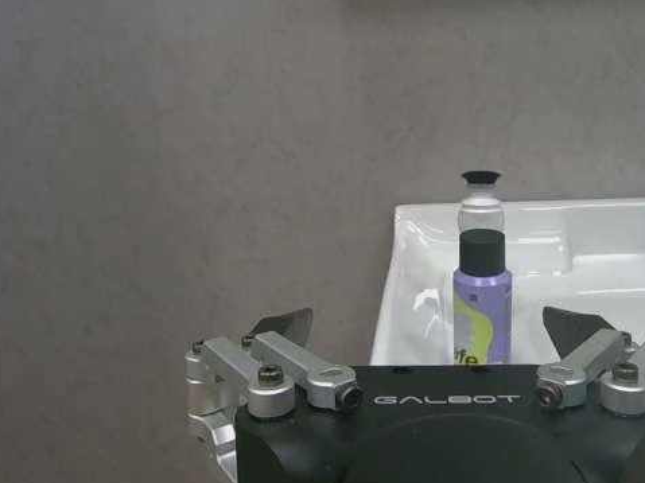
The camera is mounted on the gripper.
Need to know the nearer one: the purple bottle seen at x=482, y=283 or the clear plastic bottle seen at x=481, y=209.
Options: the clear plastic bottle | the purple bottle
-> the purple bottle
